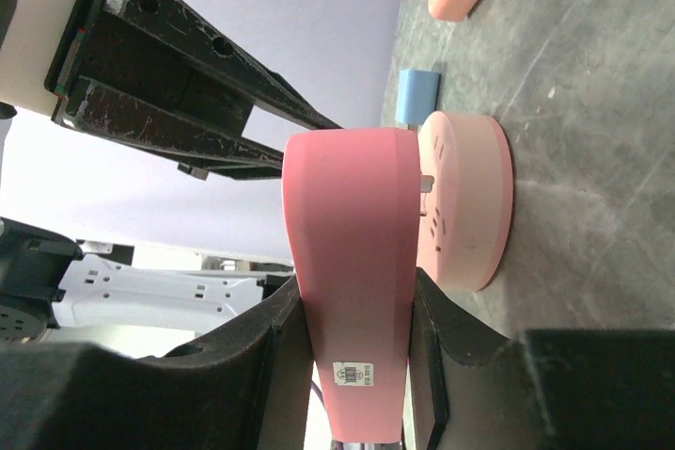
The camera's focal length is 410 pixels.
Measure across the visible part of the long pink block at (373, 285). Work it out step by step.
Real size ≈ 3.0 cm
Edges: (299, 285), (414, 285)
Size in pixels = 414 − 299 = 115 px
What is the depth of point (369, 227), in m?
0.093
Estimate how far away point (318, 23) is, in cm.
54.5
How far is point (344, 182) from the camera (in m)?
0.091
